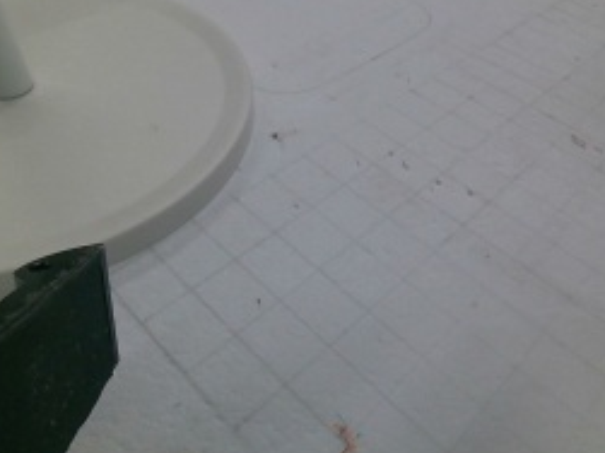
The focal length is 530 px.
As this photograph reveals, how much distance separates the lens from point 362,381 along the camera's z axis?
0.162 meters

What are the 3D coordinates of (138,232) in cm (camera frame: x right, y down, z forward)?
(-5.8, 0.2, 18.5)

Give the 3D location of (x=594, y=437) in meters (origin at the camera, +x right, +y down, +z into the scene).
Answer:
(0.088, 0.064, 0.155)

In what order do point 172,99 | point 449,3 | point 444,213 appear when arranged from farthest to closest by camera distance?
1. point 449,3
2. point 172,99
3. point 444,213

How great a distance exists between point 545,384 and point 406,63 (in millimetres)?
187

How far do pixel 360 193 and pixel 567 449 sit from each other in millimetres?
117

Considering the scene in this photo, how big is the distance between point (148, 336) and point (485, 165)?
0.528 feet

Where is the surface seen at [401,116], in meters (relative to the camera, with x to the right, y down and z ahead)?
(0.048, -0.053, 0.255)

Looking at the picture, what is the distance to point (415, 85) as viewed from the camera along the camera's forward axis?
27.4 centimetres

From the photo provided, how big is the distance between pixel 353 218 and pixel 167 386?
0.094 m

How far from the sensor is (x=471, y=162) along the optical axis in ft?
0.774

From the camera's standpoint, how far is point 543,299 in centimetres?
18.8

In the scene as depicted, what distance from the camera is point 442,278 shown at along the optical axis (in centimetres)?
19.1

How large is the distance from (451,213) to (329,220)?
51 millimetres

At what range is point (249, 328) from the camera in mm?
172

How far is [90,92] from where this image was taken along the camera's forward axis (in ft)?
0.762

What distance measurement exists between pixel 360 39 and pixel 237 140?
0.124m

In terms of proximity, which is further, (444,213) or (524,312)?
(444,213)

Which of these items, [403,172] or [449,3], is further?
[449,3]

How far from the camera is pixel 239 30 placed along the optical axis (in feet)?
0.979

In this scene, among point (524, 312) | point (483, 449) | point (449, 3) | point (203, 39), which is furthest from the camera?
point (449, 3)

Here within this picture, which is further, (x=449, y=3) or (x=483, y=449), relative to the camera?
(x=449, y=3)

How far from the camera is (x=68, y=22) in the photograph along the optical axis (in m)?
0.269
